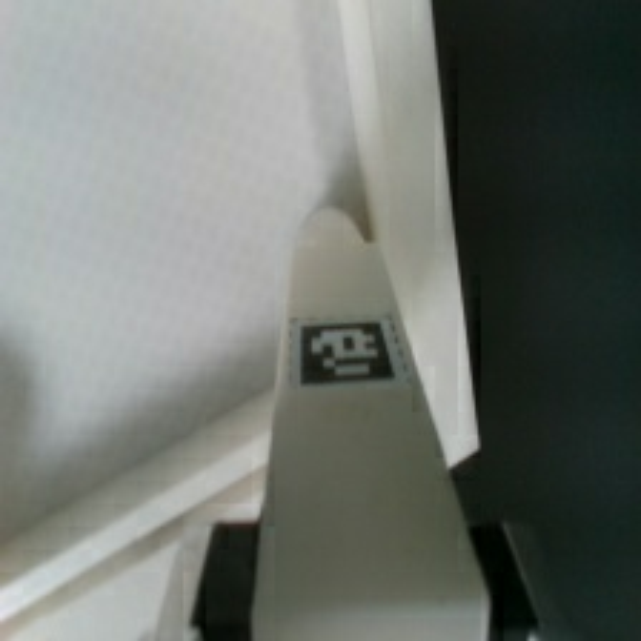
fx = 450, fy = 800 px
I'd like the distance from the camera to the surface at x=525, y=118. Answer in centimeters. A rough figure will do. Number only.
19
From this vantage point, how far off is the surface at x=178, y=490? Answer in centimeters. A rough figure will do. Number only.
17
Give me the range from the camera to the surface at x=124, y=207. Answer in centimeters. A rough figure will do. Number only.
18
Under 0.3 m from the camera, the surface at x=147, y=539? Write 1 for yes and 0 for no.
1
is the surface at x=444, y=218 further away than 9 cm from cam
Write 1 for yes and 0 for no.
1
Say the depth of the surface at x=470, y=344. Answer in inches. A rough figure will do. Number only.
8
